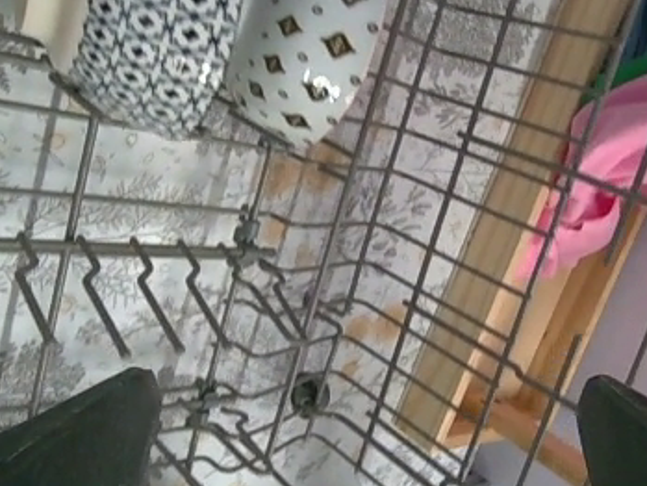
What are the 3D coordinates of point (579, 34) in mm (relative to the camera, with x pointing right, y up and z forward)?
(207, 169, 569)

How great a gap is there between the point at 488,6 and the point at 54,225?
1.170 feet

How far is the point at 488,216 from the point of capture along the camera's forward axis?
2.104ft

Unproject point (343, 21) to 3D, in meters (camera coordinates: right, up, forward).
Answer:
(0.009, 0.095, 0.311)

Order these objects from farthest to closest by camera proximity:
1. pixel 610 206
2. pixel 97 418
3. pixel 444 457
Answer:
1. pixel 444 457
2. pixel 610 206
3. pixel 97 418

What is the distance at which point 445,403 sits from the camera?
0.633 metres

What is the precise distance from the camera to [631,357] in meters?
0.782

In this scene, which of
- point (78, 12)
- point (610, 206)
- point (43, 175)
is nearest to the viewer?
point (78, 12)

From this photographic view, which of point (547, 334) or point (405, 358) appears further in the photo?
point (547, 334)

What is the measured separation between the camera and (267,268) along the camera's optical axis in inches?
19.42

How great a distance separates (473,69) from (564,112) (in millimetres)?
91

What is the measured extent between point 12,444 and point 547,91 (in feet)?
1.921

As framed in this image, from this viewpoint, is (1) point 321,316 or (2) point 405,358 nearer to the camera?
(1) point 321,316

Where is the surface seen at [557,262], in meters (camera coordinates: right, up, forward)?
(0.236, -0.020, 0.711)

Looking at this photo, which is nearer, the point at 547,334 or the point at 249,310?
the point at 249,310

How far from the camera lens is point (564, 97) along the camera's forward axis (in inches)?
23.46

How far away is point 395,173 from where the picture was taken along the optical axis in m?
0.539

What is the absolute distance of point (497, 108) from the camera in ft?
1.994

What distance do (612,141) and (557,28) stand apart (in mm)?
102

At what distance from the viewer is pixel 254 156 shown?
0.464 m

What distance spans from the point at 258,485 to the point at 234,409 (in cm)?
9.7

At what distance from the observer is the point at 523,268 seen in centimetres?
69.2

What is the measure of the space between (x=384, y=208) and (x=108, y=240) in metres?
0.223
